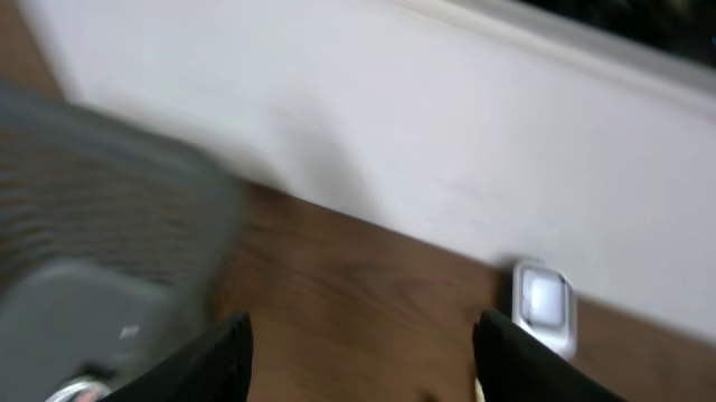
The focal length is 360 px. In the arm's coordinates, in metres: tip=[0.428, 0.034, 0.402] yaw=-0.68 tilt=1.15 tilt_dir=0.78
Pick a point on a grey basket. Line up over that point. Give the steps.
Grey basket: at (120, 202)
Spot straight below the gripper: below the image
Offset right in the image ≈ -0.177 m
Offset up in the image ≈ 0.176 m
Image right, in the arm's axes = (cos(yaw), sin(yaw)) = (cos(-0.68), sin(-0.68)) = (0.778, -0.629)
Image up, in the arm's axes = (-sin(yaw), cos(yaw)) = (0.629, 0.778)
Move = offset right · image right + offset up · image up = -0.177 · (0.778, -0.629) + 0.176 · (0.629, 0.778) = (-0.027, 0.248) m
New position = tip + move = (0.428, 0.034) + (-0.027, 0.248) = (0.401, 0.282) m
Distance to move = √((-0.027)² + 0.248²) = 0.249 m
Lined up already (within 0.02 m)? 0.249 ≥ 0.02, so no
